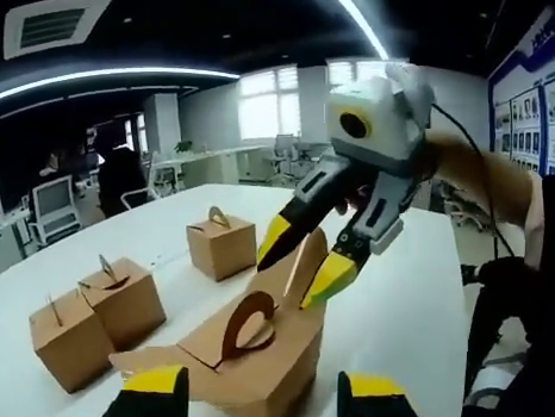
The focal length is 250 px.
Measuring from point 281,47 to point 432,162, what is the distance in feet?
14.469

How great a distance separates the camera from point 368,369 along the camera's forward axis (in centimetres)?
23.1

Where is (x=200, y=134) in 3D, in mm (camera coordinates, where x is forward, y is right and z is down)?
(5940, -1862, -1926)

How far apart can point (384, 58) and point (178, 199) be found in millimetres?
4298

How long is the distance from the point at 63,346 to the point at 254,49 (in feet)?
15.664

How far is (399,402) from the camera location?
6.1cm

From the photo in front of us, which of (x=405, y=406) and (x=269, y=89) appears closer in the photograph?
(x=405, y=406)

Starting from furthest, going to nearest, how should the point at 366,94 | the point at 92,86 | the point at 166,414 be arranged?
the point at 92,86, the point at 366,94, the point at 166,414

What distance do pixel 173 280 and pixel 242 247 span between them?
0.483 ft

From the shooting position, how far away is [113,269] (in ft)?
0.985

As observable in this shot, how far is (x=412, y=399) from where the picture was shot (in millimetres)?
180

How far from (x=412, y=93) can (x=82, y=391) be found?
0.454 metres

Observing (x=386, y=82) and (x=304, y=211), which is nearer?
(x=386, y=82)

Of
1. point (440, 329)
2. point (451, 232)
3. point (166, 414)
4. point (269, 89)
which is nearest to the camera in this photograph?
point (166, 414)

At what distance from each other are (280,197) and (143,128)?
591.9 centimetres

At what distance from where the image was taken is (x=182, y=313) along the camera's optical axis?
0.337 m

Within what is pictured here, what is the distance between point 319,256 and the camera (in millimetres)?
247

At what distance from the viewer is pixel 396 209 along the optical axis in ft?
0.582

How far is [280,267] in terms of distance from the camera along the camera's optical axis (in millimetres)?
249

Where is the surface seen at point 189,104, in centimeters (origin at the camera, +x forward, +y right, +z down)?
(583.8, -214.9, -277.6)

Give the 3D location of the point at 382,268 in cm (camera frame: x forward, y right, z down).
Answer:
(44.3, 20.4, 10.7)

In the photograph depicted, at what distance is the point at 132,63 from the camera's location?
3034 mm

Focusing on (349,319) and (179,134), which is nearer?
(349,319)
